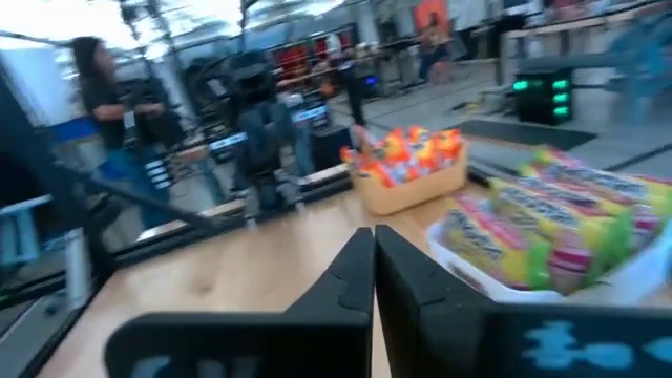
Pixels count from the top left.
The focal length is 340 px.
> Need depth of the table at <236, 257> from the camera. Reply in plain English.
The depth of the table at <236, 257> is 0.59 m.
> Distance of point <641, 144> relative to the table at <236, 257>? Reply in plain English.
A string stretched from the table at <236, 257> to point <641, 144> would measure 2.91 m.
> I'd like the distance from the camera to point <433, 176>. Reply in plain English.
From the lens, point <433, 176> is about 0.59 m away.
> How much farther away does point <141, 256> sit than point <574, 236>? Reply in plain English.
Subtracting the depth of point <574, 236> from that of point <141, 256> gives 0.42 m.
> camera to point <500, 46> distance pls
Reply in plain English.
From where the picture was taken, point <500, 46> is about 4.05 m away.
